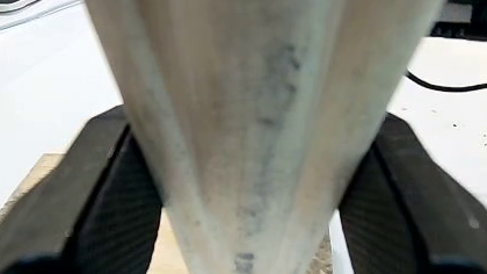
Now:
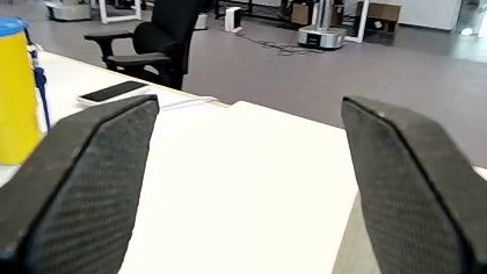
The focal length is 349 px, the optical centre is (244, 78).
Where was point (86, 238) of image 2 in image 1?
on the gripper
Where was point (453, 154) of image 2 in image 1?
on the gripper
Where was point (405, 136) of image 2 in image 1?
on the gripper
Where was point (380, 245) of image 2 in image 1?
on the gripper
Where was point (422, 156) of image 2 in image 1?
on the gripper
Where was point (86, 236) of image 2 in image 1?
on the gripper
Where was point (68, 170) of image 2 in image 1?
on the gripper
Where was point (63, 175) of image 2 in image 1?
on the gripper
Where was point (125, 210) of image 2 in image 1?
on the gripper
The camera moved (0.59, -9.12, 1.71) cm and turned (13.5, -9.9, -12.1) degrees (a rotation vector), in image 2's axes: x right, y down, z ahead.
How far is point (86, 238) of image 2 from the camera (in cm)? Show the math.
In image 1: it moves with the camera, so can't triangulate
Estimated depth: about 6.2 cm
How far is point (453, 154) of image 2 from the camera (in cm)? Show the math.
In image 1: it moves with the camera, so can't triangulate
Estimated depth: about 6.3 cm
